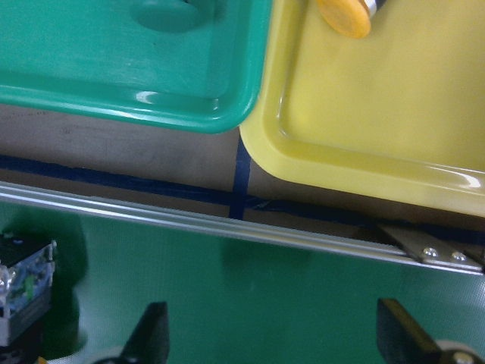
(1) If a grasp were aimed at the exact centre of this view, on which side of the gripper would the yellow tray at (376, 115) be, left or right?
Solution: Right.
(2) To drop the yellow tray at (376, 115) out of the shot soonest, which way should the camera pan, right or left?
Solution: Left.
